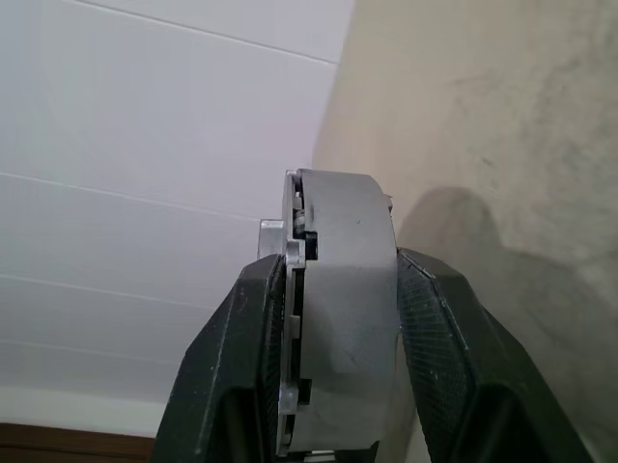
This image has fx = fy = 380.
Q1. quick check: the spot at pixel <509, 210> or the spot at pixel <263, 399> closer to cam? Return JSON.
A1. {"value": "spot at pixel <263, 399>"}

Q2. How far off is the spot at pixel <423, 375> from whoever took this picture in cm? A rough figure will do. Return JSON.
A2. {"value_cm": 8}

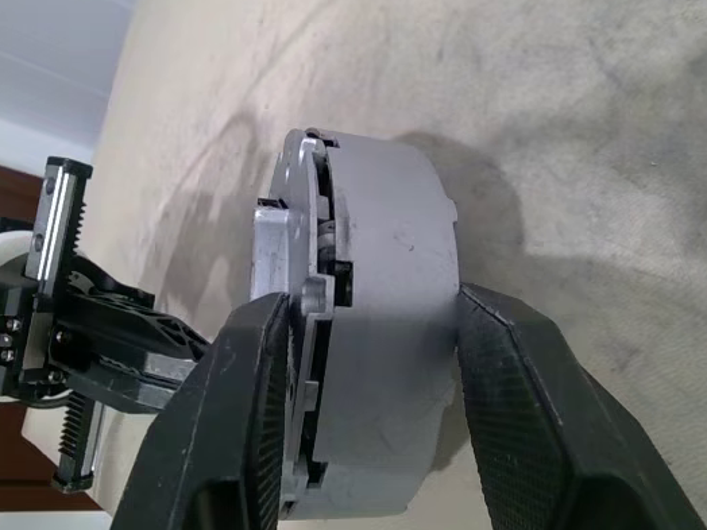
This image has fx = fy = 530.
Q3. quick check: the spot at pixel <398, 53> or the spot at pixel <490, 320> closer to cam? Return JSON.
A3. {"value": "spot at pixel <490, 320>"}

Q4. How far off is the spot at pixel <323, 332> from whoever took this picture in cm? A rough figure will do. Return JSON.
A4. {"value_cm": 9}

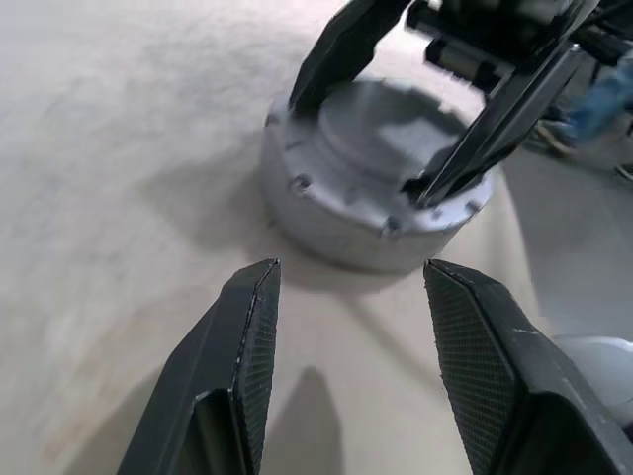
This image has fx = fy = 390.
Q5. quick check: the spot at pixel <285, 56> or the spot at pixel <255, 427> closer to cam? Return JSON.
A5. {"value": "spot at pixel <255, 427>"}

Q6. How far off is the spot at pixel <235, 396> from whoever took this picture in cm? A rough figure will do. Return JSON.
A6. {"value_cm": 6}

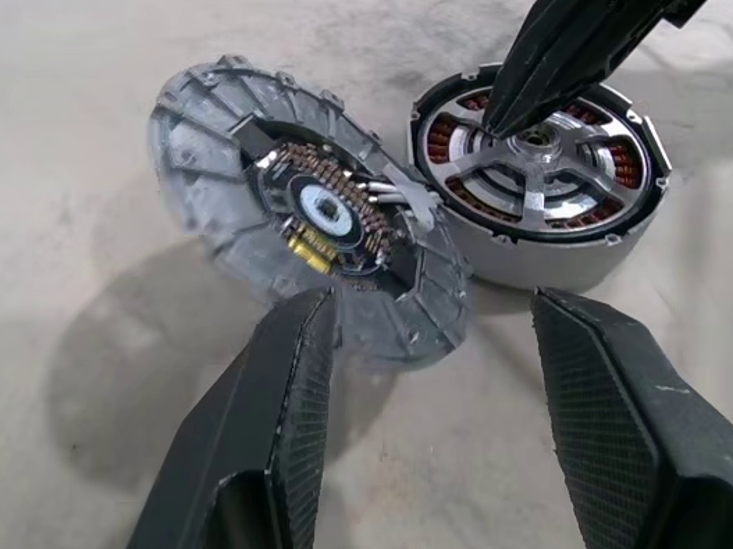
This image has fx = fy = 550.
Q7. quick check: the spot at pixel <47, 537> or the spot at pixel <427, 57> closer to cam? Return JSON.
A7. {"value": "spot at pixel <47, 537>"}

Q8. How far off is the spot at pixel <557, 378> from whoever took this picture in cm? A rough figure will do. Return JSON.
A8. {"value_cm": 10}

